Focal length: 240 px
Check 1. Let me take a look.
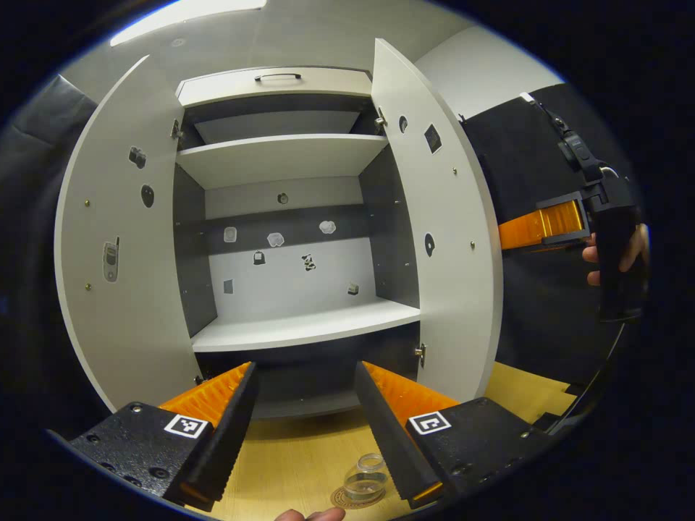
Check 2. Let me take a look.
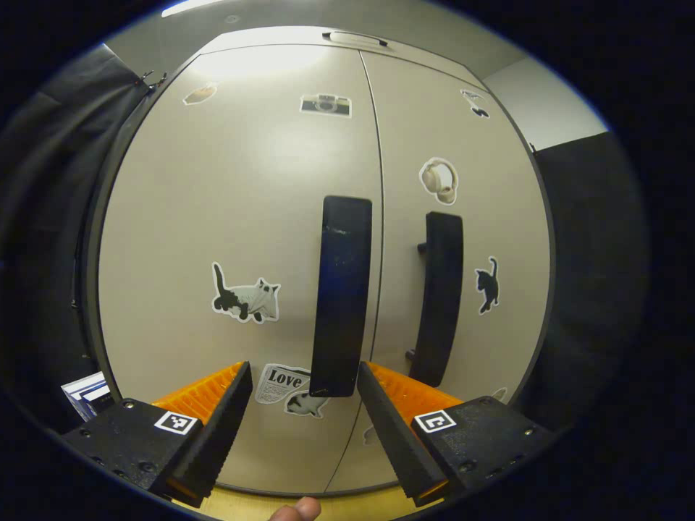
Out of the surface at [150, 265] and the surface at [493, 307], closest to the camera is the surface at [150, 265].
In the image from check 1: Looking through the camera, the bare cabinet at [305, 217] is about 0.66 m away.
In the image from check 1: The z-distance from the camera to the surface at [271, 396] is 0.42 m.
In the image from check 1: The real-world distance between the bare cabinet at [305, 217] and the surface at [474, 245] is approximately 0.49 m.
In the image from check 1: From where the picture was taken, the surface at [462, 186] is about 0.30 m away.
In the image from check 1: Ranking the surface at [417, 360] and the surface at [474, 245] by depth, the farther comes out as the surface at [417, 360].
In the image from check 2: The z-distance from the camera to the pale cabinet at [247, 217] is 0.16 m.
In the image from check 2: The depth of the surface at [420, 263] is 0.19 m.
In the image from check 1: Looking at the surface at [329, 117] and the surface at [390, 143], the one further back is the surface at [329, 117].
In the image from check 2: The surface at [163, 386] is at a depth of 0.13 m.
